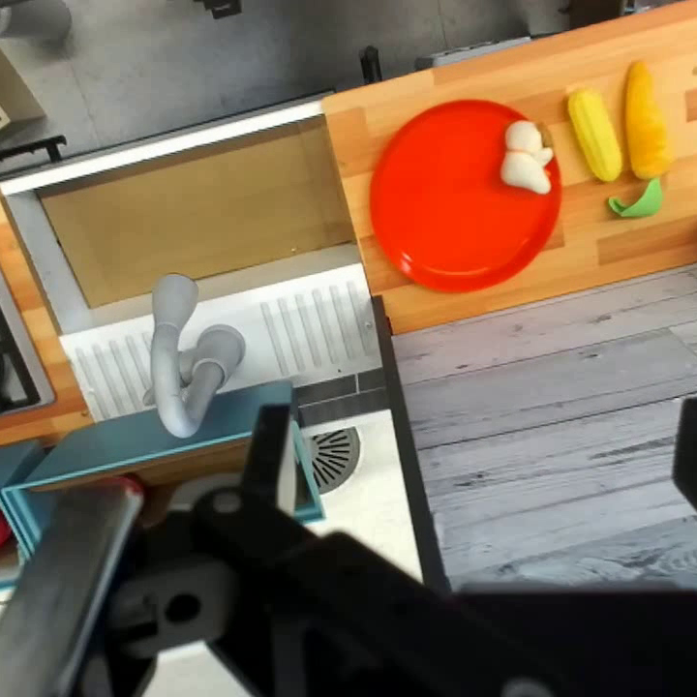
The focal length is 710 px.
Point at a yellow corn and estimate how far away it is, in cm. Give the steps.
Position in the image: (595, 136)
Edges: (579, 88), (611, 181)
Apparent span = √((611 - 579)² + (181 - 88)²) = 98 px
Real span ≈ 8.7 cm
Depth = focal length × real span / apparent span = 710 × 8.7 / 98 = 63.0 cm
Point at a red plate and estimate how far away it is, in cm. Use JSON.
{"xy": [454, 212], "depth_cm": 66.9}
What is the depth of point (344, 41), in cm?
110.7
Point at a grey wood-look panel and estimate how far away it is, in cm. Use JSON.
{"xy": [562, 427], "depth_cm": 50.2}
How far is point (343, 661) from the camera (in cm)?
8.4
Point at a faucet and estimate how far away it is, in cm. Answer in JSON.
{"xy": [167, 357], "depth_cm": 51.1}
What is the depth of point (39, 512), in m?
0.668
